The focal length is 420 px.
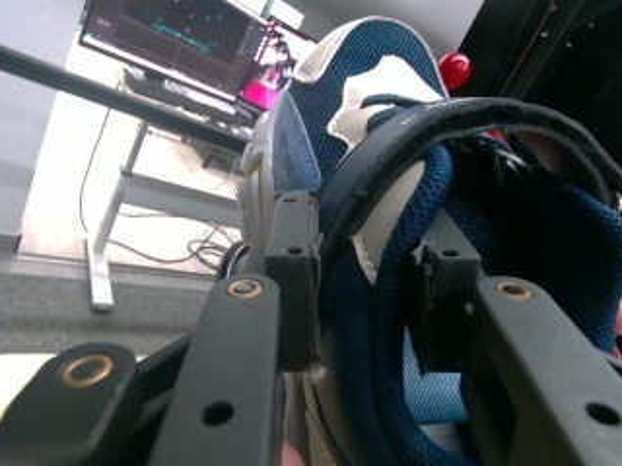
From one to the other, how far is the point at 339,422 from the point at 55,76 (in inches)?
39.69

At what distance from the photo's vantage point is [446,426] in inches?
4.28

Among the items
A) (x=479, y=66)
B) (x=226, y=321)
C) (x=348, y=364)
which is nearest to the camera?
(x=226, y=321)

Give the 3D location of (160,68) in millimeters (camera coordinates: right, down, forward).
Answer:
(-538, -589, 1529)

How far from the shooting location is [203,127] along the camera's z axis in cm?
106.6

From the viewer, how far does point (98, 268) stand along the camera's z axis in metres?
1.666

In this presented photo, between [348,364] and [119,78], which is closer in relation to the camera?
[348,364]

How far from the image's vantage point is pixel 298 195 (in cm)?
11.3

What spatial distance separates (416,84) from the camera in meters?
0.176

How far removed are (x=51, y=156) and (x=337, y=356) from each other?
1.951 meters

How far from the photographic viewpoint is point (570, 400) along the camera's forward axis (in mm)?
51

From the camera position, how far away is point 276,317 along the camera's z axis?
2.74 inches

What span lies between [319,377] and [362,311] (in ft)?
0.057

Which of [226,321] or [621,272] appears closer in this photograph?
[226,321]

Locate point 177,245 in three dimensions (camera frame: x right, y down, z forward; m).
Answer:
(-0.673, 0.065, 2.171)

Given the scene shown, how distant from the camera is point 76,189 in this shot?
5.956 feet

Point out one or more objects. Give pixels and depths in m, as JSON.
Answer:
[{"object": "monitor", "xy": [179, 33], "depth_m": 1.499}]

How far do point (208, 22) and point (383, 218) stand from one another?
167.8 centimetres
